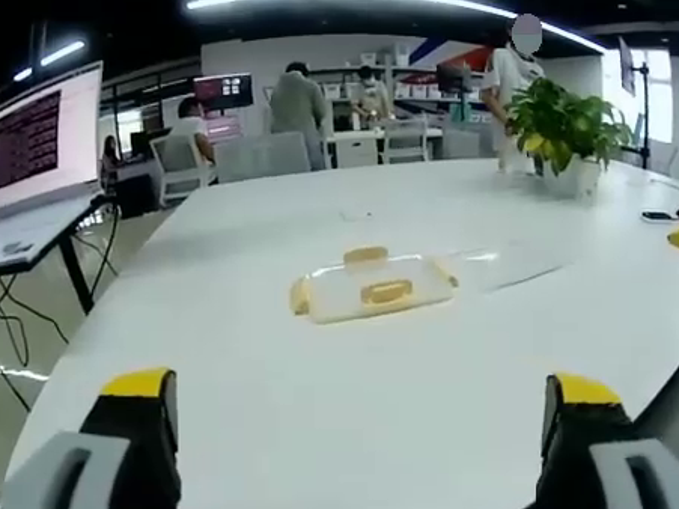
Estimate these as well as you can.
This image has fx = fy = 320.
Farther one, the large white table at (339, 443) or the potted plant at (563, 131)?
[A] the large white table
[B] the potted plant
[B]
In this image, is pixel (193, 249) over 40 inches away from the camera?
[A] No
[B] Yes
[A]
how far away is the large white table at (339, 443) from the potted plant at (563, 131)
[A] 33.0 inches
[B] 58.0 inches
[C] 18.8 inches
[A]
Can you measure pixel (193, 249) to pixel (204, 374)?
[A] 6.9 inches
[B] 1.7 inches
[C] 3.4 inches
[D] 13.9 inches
[D]
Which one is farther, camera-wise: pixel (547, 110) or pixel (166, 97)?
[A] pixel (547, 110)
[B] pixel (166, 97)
[B]
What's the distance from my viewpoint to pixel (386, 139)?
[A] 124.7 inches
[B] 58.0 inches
[A]
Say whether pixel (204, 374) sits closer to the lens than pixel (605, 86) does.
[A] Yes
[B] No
[A]
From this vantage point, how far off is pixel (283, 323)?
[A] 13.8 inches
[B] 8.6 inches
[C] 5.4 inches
[A]
